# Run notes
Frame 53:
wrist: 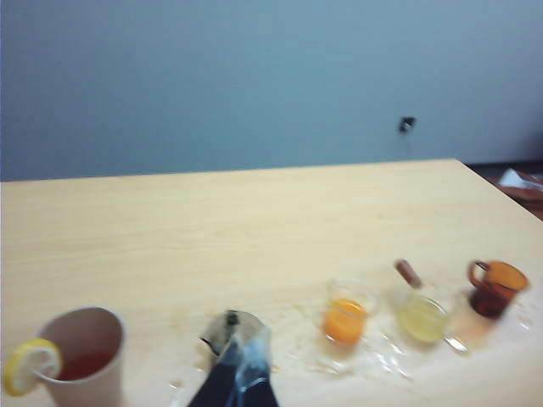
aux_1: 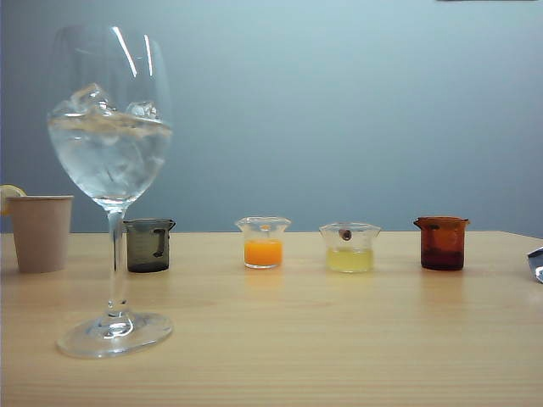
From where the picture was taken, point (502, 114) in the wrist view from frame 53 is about 253.9 centimeters away.
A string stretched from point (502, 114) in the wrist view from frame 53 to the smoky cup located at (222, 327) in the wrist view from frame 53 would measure 271.5 centimeters.
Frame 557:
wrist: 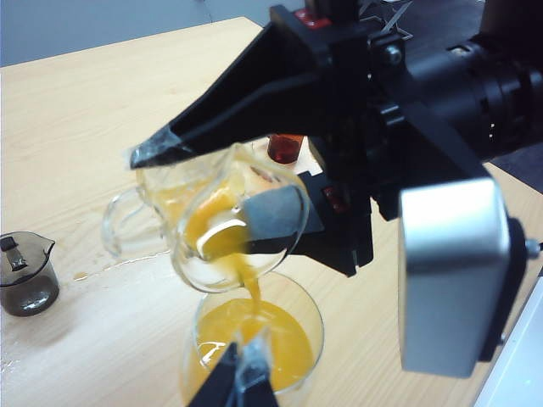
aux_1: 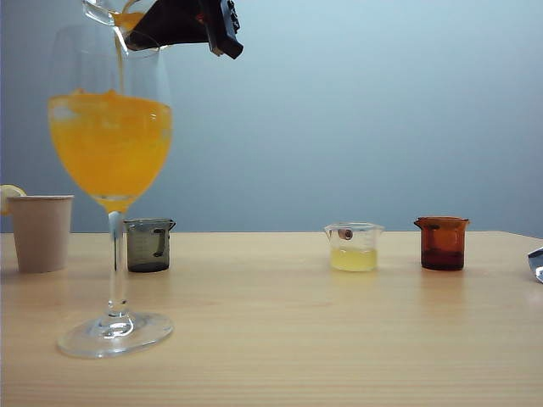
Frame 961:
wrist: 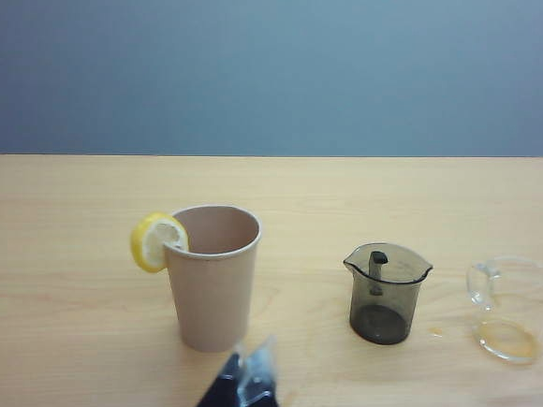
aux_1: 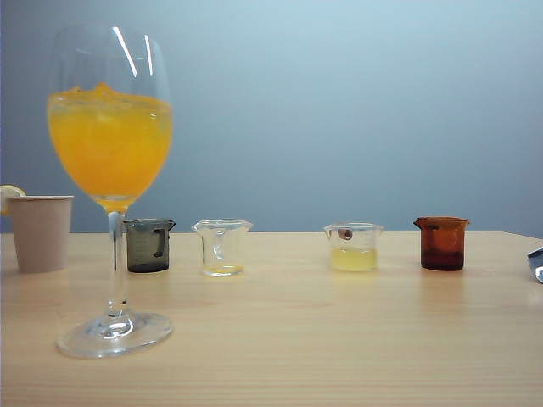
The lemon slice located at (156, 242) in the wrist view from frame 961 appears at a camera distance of 28.6 centimeters.
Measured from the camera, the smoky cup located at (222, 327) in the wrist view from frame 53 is 41.4 centimeters away.
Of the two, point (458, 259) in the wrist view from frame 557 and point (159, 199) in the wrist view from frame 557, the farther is point (159, 199) in the wrist view from frame 557.
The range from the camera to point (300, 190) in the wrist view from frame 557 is 16.2 centimeters.
